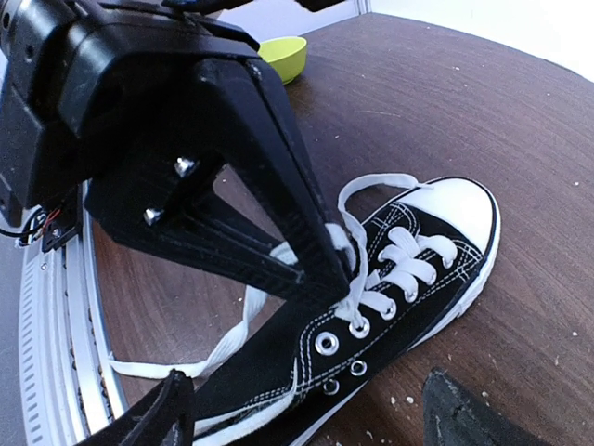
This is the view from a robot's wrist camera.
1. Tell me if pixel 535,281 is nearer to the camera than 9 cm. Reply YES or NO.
NO
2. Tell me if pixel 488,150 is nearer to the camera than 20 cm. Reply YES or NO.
NO
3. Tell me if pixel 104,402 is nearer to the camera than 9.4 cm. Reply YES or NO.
NO
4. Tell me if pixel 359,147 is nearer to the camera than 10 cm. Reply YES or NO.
NO
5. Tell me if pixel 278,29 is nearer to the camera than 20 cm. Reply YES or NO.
NO
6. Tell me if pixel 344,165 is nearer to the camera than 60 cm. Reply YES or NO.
YES
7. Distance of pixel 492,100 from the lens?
Its depth is about 31.8 cm.
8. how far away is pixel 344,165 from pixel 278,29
They're about 49.4 cm apart.
